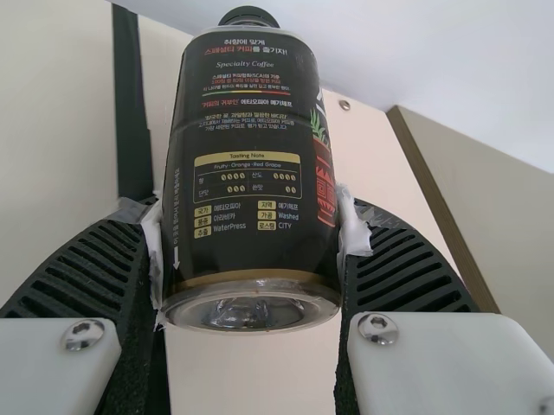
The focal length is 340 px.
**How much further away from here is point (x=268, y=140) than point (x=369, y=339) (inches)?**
Roughly 1.6 in farther from the camera.

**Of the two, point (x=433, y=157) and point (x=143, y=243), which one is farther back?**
That's point (x=433, y=157).

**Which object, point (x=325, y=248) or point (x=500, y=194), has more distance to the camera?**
Point (x=500, y=194) is the more distant one.

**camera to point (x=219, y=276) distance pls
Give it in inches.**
Roughly 3.4 in from the viewpoint.

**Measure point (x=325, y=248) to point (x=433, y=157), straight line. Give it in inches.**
16.8 in

